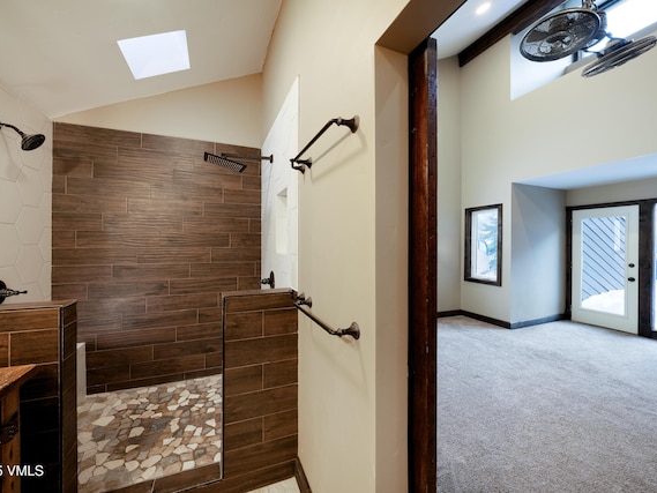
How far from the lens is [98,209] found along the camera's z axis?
2.37m

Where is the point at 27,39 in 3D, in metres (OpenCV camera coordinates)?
(-1.62, -1.11, 1.49)

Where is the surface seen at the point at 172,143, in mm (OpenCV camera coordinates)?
(-1464, -968, 2586)

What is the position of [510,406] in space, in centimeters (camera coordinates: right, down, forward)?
(146, 129, 219)

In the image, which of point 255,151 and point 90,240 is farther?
point 255,151

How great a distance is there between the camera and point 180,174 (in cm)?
262

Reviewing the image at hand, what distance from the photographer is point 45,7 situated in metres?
1.37

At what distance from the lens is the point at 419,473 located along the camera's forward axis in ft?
2.94

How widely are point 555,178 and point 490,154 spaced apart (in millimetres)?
1008

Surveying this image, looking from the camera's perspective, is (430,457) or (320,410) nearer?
(430,457)

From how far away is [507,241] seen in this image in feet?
13.6

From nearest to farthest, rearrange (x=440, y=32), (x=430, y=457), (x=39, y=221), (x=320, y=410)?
1. (x=430, y=457)
2. (x=320, y=410)
3. (x=39, y=221)
4. (x=440, y=32)

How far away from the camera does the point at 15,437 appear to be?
107 centimetres

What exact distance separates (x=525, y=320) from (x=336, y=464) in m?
4.31

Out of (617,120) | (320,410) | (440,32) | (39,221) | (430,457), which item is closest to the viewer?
(430,457)

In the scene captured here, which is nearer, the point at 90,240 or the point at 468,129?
the point at 90,240

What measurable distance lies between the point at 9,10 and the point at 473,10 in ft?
15.6

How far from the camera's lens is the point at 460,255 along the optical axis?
5014mm

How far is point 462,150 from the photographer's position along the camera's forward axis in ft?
16.4

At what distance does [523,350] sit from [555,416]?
4.72 ft

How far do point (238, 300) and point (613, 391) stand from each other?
3253mm

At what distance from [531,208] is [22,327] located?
5.52 meters

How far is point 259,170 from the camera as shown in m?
2.90
